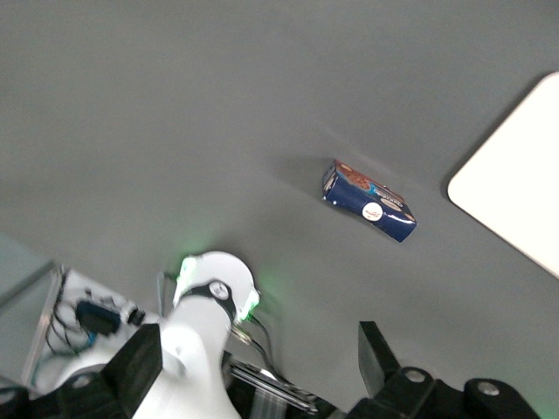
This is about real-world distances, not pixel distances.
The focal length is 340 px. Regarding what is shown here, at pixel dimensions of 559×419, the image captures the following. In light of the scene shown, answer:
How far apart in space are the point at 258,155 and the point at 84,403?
48.7cm

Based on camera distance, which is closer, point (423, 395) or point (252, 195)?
point (423, 395)

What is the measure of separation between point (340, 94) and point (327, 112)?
31 millimetres

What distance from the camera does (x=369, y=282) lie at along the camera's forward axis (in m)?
0.596

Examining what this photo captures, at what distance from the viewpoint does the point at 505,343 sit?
61.1cm

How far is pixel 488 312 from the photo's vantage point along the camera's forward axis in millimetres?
601

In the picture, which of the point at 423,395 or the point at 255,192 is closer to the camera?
the point at 423,395

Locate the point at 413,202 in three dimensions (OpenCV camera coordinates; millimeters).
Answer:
(215, -20, 552)

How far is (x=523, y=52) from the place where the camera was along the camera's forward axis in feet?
1.579

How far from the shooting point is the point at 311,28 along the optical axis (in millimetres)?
487

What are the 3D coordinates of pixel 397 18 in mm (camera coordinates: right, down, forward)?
(164, -277, 477)

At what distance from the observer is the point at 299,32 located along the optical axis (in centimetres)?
49.0

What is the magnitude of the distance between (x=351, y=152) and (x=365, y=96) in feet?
0.280

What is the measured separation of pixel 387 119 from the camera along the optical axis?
51.2cm

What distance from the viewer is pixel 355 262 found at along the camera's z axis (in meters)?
0.589

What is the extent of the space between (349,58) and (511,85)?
0.241 metres
